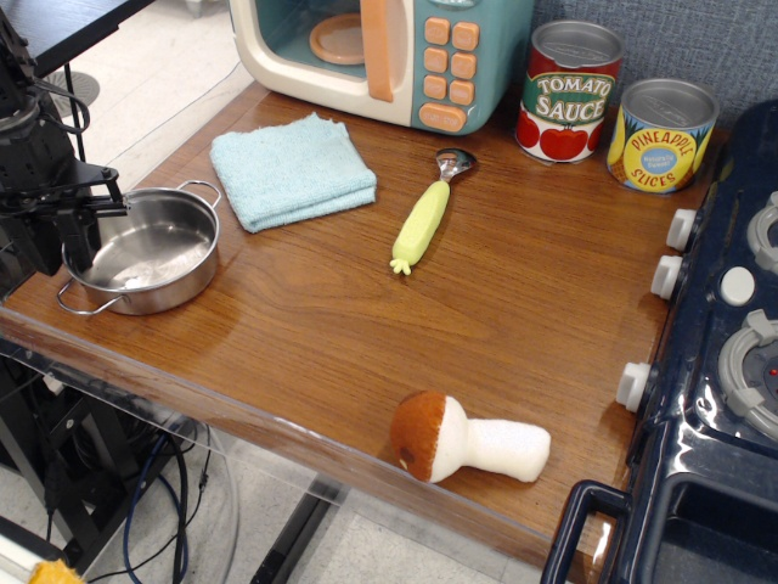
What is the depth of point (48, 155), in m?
0.437
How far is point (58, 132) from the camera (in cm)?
45.1
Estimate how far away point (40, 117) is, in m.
0.431
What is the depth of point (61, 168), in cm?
45.1
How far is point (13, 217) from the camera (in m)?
0.448
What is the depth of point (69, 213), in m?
0.444
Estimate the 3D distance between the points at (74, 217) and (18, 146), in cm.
5.1
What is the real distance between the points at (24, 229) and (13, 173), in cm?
4.0
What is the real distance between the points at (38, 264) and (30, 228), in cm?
2.6
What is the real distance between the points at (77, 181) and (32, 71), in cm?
6.6
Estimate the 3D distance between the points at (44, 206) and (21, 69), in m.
0.087
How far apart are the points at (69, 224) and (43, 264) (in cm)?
4.4
